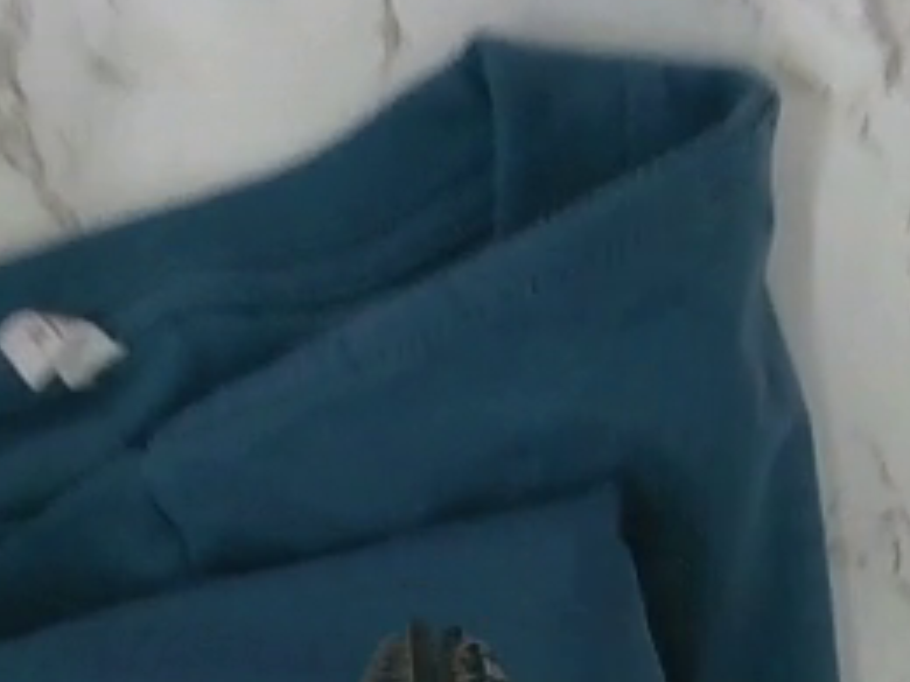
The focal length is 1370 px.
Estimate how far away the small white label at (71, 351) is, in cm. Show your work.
Actual span ≈ 2.1 cm
Opposite edges: (1, 351), (124, 351)
Apparent span = 124 − 1 = 123 px
Distance from the camera = focal length × actual span / apparent span = 1370 × 2.1 / 123 = 23.4 cm
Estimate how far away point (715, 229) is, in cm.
19.4
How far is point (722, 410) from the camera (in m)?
0.196
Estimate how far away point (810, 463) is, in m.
0.206
